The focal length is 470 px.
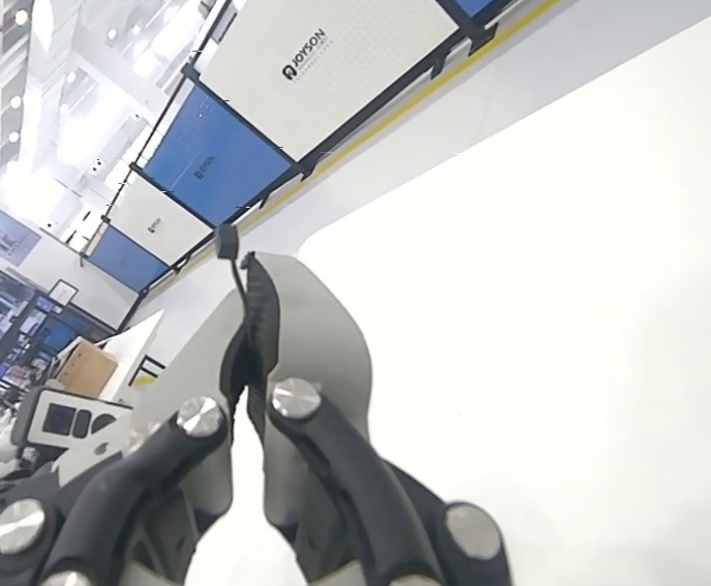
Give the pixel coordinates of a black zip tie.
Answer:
(226, 244)

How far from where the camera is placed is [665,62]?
1.231 feet

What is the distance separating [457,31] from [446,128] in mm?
584

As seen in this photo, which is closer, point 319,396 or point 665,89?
point 319,396

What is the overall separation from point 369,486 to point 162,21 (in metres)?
6.463

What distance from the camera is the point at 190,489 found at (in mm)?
81

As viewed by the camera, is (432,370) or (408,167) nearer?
(432,370)

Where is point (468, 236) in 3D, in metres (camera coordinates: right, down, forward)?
(0.094, -0.050, 0.426)

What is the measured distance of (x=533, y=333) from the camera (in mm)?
318

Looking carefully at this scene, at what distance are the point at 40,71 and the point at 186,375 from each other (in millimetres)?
6193

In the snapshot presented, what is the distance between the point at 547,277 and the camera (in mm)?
338

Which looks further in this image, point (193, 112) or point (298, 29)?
point (193, 112)

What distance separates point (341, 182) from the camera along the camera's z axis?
2.775m

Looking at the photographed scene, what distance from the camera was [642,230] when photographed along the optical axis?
1.001 feet

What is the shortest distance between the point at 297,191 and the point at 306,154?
0.292 metres

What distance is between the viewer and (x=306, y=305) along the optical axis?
0.110 meters

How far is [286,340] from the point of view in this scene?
10.1cm

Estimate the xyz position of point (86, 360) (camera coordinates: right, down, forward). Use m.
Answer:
(-1.014, 0.253, 1.578)
